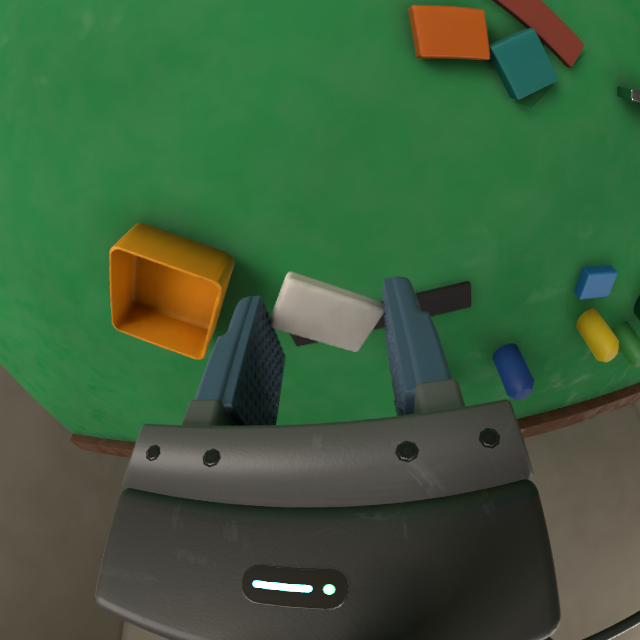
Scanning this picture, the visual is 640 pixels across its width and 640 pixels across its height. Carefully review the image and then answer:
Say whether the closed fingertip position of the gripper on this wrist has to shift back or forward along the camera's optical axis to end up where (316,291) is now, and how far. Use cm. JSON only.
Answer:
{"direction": "back", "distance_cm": 1.9}

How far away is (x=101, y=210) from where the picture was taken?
24.7 centimetres

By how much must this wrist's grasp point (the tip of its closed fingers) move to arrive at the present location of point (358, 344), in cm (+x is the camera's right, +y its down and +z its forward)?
(1.2, 0.9, -0.2)

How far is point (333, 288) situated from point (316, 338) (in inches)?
0.94

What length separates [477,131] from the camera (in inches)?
7.77

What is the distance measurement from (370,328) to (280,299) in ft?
0.122

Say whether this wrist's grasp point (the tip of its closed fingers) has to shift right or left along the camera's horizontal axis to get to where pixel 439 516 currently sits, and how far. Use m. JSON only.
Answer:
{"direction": "right", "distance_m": 0.018}

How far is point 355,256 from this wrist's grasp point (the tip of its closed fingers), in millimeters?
166

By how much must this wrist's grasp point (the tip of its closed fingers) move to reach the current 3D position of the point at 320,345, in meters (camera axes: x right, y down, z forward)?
(-0.003, 0.029, 0.232)

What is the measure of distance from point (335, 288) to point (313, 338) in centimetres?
2.4

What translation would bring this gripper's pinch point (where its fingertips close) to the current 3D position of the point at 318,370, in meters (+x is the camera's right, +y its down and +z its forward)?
(-0.006, 0.063, 0.263)

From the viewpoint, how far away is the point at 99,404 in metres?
0.505

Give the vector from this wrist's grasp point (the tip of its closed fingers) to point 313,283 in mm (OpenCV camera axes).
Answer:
(-6, -14, -18)

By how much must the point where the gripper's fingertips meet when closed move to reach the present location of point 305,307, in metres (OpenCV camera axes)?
(-0.009, -0.005, -0.014)

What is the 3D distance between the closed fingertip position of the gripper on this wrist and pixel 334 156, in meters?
0.158

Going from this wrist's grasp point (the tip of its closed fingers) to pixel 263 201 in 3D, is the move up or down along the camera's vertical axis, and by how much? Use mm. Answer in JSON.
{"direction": "up", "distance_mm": 101}

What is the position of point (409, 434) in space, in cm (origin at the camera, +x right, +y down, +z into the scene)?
(1.9, 2.4, 6.0)

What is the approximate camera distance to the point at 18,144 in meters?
0.182

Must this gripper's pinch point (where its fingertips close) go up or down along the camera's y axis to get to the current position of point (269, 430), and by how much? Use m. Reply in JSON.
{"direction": "down", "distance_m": 0.024}

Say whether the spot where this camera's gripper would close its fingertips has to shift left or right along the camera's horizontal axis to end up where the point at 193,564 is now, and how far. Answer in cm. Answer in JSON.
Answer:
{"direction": "left", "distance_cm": 2.8}
